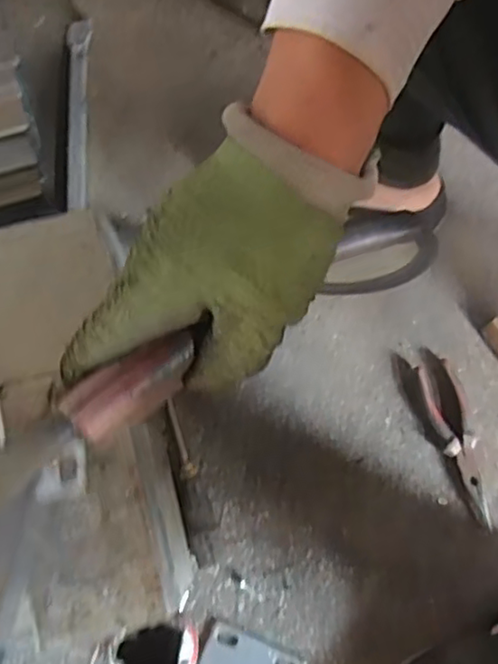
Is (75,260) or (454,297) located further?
(454,297)

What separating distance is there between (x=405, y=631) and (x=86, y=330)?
1.924ft

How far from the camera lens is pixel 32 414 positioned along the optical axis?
1.744ft

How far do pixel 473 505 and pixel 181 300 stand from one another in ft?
1.950

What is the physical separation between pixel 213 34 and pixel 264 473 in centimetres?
62.0

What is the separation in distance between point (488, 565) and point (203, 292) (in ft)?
1.988

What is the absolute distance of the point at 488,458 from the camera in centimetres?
77.3

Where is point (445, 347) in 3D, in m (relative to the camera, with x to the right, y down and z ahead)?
(0.241, 0.018, 0.802)

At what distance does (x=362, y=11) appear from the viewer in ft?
0.899

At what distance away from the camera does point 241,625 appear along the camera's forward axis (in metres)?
0.725

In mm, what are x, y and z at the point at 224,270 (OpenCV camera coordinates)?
(-10, -26, 276)

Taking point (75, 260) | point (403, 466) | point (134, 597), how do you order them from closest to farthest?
point (134, 597), point (75, 260), point (403, 466)

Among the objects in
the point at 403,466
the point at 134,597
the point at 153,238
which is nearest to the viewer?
the point at 153,238

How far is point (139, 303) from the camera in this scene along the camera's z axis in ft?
0.936

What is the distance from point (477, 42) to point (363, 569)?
558mm

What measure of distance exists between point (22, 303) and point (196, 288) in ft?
1.438

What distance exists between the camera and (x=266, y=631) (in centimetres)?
72.2

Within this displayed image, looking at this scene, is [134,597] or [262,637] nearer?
[134,597]

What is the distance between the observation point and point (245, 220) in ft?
0.898

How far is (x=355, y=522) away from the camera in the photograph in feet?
2.463

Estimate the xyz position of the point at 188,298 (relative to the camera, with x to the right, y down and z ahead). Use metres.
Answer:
(-0.026, -0.015, 0.281)

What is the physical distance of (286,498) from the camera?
758mm

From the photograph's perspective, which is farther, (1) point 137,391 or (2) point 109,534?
(2) point 109,534
